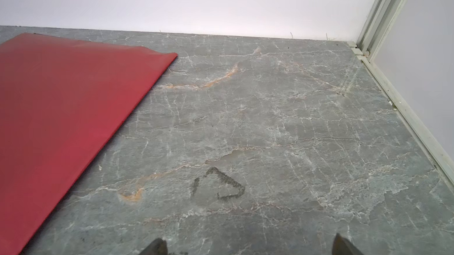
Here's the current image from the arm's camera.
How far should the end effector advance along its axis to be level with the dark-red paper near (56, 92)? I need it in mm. roughly 186 millimetres
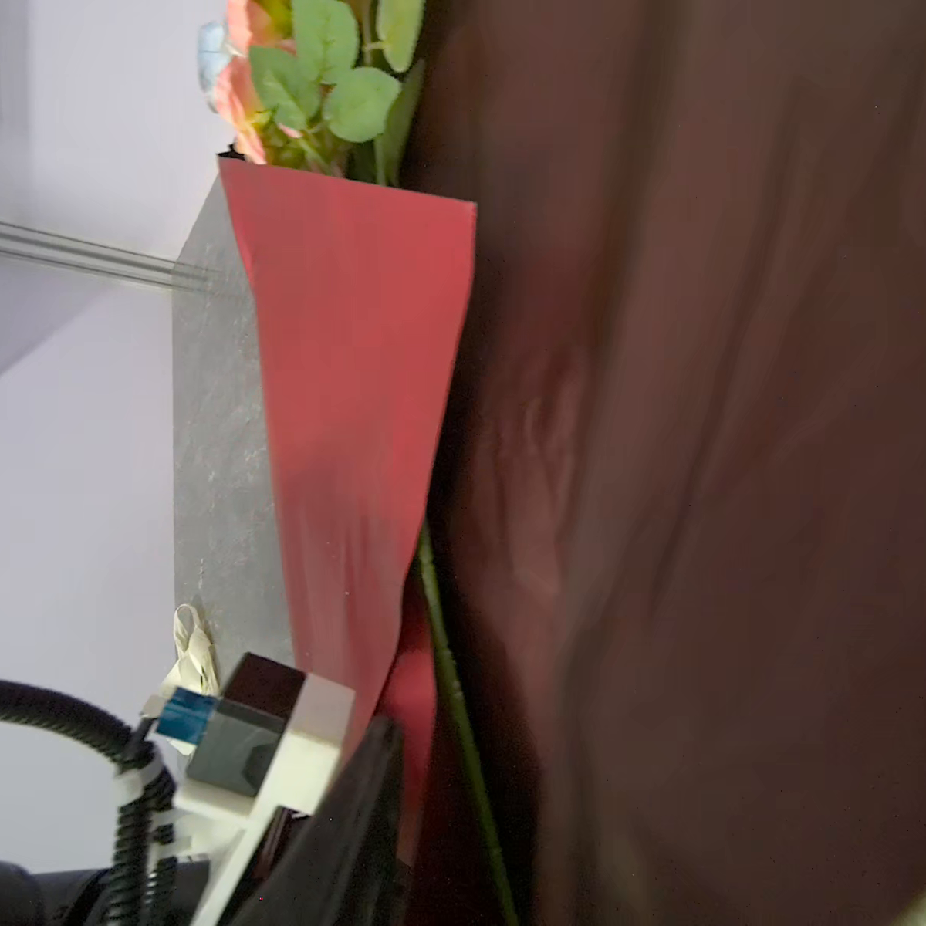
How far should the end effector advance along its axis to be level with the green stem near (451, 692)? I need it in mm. roughly 92 millimetres
